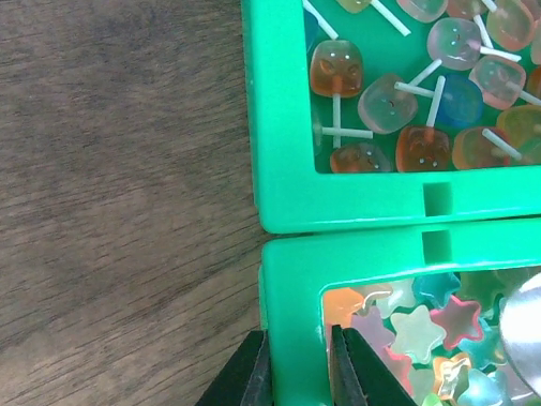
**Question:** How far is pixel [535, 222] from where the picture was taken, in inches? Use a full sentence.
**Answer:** In this image, the depth of pixel [535, 222] is roughly 3.2 inches.

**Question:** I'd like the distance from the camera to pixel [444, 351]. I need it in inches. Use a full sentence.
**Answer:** Relative to the camera, pixel [444, 351] sits at a depth of 5.8 inches.

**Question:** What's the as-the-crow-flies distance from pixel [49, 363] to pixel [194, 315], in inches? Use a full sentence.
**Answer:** In the real scene, pixel [49, 363] and pixel [194, 315] are separated by 1.9 inches, point to point.

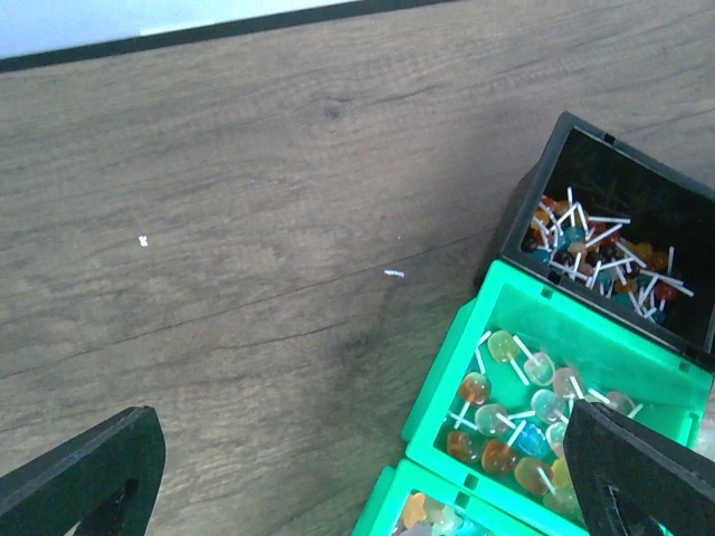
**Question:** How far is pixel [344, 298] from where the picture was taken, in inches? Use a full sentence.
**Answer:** In this image, the depth of pixel [344, 298] is roughly 12.5 inches.

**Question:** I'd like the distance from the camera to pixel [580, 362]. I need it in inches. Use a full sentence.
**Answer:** Relative to the camera, pixel [580, 362] sits at a depth of 11.8 inches.

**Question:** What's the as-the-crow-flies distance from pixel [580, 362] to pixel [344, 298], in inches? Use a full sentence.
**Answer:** In the real scene, pixel [580, 362] and pixel [344, 298] are separated by 6.7 inches, point to point.

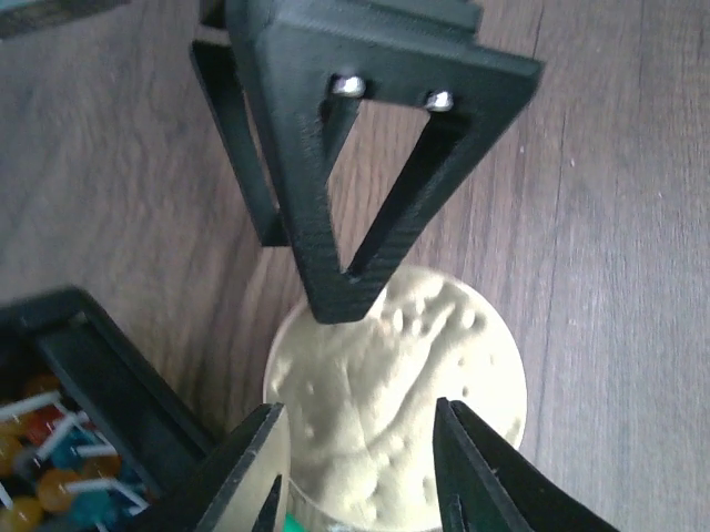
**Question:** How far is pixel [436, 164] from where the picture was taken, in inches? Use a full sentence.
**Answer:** In this image, the depth of pixel [436, 164] is roughly 4.1 inches.

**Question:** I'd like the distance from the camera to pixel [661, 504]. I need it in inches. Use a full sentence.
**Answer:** Relative to the camera, pixel [661, 504] sits at a depth of 7.7 inches.

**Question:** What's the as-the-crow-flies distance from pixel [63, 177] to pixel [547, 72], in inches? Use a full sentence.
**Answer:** In the real scene, pixel [63, 177] and pixel [547, 72] are separated by 10.3 inches, point to point.

